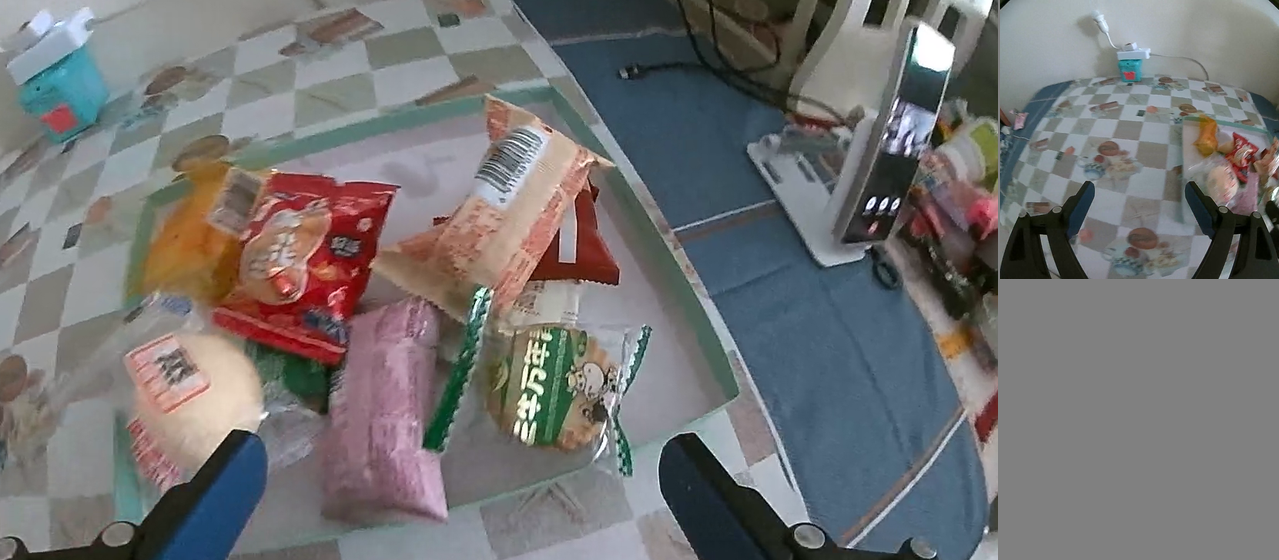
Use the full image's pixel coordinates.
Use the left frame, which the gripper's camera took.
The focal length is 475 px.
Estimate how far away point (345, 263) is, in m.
0.20
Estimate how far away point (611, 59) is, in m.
0.36
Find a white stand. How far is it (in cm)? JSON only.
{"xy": [800, 197], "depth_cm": 27.6}
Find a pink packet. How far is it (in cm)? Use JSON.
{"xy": [386, 408], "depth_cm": 17.6}
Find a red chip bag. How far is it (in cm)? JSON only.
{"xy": [305, 255], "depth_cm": 19.7}
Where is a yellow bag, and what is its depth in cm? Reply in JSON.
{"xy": [186, 238], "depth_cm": 22.3}
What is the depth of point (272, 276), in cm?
19.0
